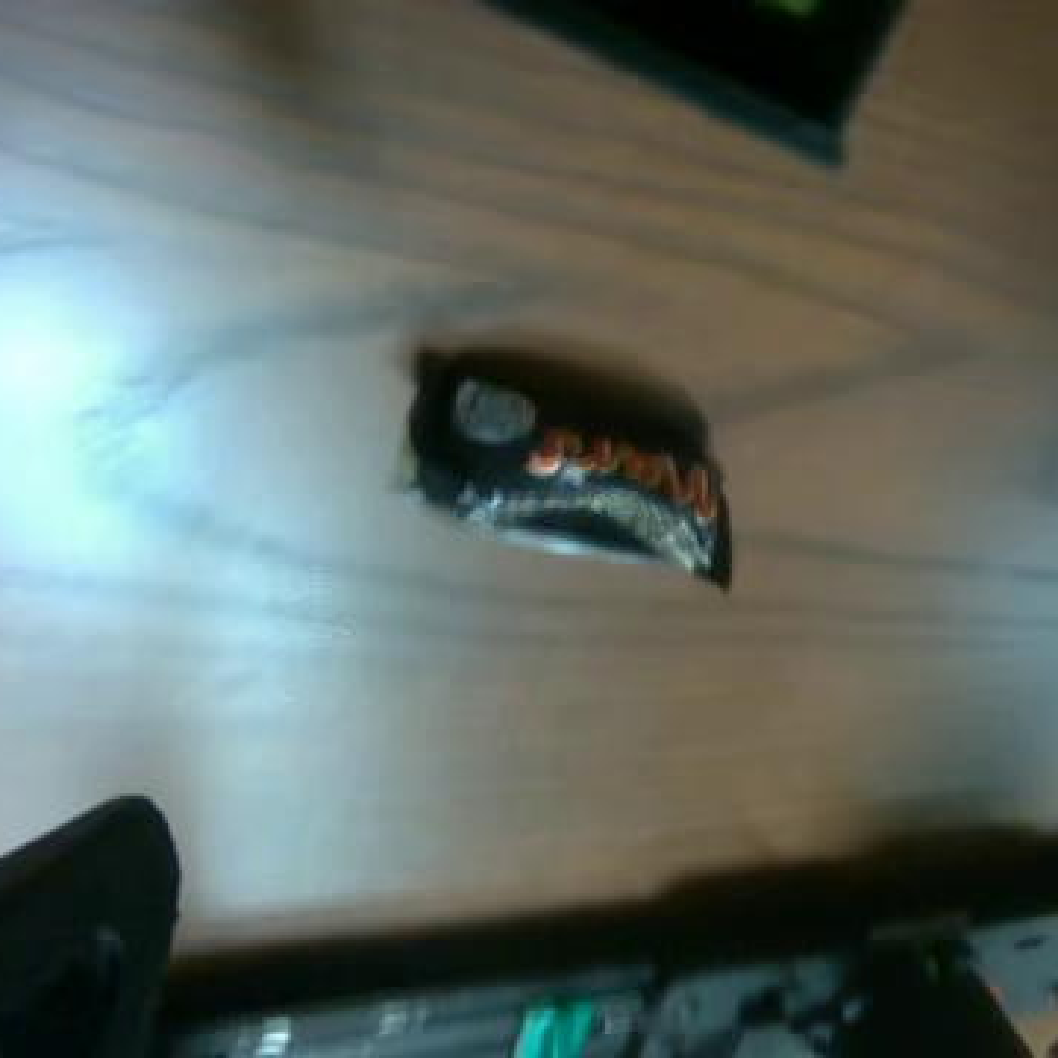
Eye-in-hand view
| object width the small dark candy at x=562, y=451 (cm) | 4.1 |
